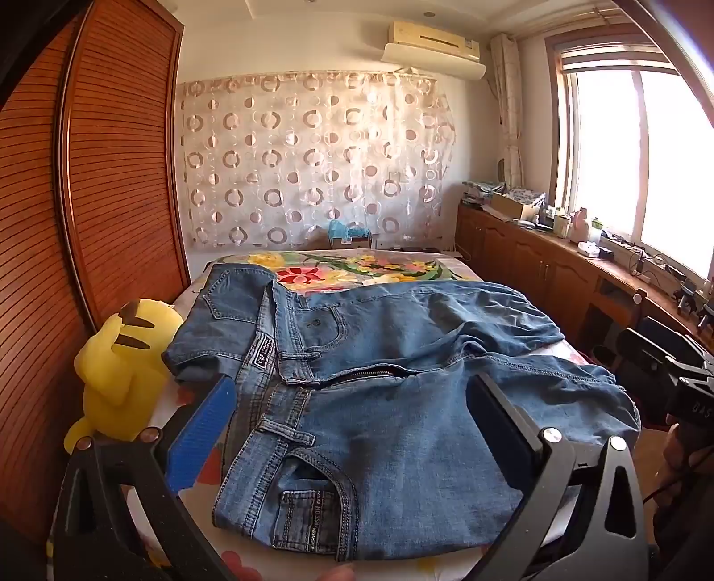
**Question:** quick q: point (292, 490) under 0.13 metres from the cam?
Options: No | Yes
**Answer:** No

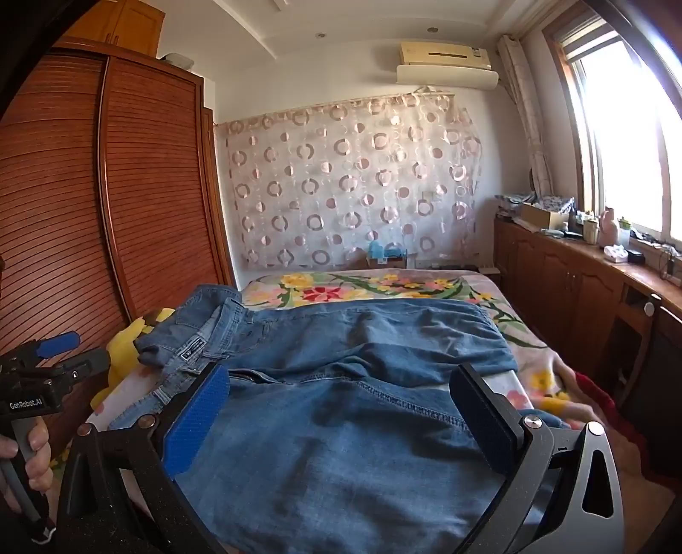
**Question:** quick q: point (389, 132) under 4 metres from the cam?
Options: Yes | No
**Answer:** Yes

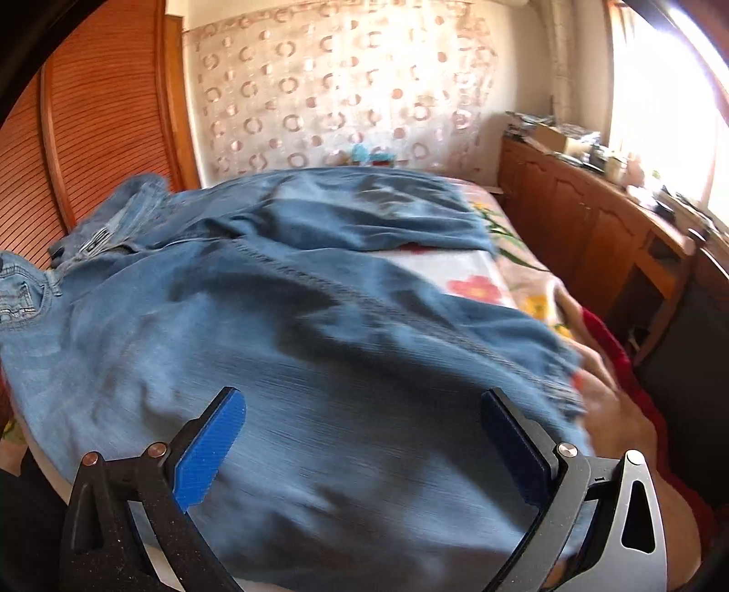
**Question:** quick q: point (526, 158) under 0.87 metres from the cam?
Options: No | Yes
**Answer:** No

